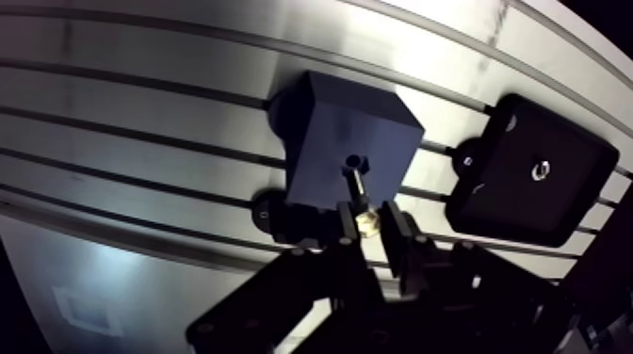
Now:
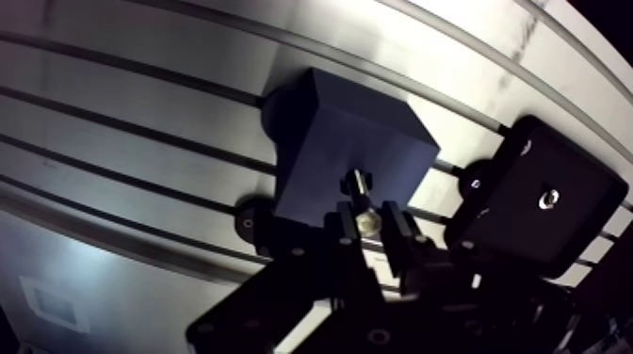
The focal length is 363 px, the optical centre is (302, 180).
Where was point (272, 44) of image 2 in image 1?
[271, 53]
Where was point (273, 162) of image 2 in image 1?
[282, 157]
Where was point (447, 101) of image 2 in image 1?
[433, 88]
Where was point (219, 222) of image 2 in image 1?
[237, 217]
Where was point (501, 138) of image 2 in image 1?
[487, 117]
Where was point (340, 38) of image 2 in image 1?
[330, 42]
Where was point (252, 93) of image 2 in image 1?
[259, 98]
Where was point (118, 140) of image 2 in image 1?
[140, 150]
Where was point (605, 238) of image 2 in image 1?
[603, 205]
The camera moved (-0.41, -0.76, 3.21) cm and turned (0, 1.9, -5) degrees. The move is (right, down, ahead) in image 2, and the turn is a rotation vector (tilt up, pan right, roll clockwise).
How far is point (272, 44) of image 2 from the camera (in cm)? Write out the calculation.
In image 1: (271, 53)
Lens distortion: too large to triangulate
Estimated depth: about 22.5 cm
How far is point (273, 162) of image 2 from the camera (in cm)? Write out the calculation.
In image 1: (282, 157)
Lens distortion: small
Corrected for the turn = (282, 157) rotated by (0, -1.9, 5) degrees = (272, 155)
Parallax in y = 155 - 162 = -7 px, too small to triangulate
Estimated depth: about 27.7 cm
